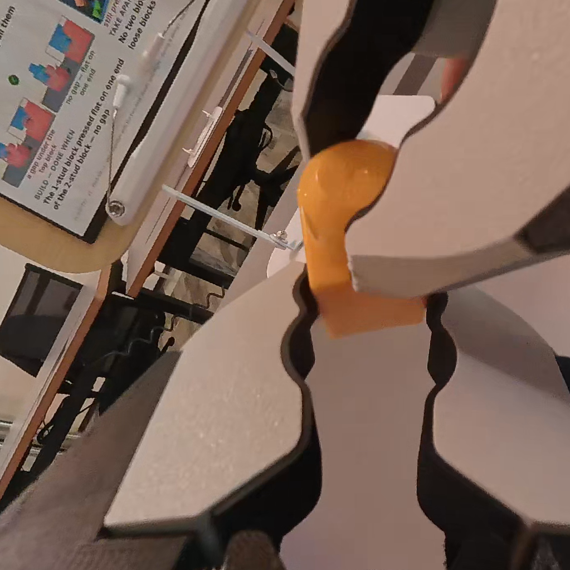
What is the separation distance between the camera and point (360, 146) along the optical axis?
0.317ft

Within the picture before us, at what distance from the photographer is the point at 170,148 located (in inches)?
14.64

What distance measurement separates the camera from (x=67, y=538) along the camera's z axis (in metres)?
0.065

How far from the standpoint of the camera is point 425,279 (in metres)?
0.073

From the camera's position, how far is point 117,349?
186.6cm

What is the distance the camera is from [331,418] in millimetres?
313
